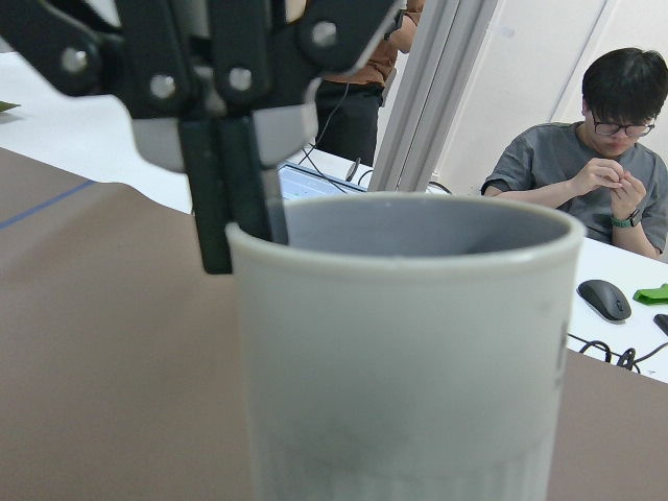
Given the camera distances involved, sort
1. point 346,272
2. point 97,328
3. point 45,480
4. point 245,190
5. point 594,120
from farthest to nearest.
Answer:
1. point 594,120
2. point 97,328
3. point 45,480
4. point 245,190
5. point 346,272

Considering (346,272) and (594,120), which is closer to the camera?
(346,272)

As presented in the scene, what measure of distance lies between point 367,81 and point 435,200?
1472 mm

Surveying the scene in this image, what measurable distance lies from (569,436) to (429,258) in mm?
404

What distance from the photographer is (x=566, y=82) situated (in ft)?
7.09

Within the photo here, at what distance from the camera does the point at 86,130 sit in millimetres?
1040

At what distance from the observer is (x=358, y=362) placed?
88 millimetres

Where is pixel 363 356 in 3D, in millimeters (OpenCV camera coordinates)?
(5, 20, 88)

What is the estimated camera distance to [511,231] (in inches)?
5.66

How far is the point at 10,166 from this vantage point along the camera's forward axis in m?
0.64

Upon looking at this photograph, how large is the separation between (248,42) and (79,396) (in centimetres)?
36.9

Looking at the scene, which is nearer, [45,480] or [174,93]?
[174,93]

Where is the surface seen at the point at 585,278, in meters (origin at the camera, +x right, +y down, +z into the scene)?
(0.524, 0.061, 1.013)

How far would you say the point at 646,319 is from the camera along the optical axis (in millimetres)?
925

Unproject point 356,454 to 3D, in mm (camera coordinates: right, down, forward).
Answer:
(4, 41, 97)

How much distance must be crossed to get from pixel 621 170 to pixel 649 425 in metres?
0.88

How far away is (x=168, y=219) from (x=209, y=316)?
194 mm

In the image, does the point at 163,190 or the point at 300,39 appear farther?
the point at 163,190

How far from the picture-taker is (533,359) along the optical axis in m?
0.10

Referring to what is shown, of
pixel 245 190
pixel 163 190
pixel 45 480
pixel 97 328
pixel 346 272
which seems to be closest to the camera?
pixel 346 272

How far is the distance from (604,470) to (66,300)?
0.53 m

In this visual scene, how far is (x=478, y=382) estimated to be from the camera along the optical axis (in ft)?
0.30

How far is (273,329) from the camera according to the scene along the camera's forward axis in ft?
0.32
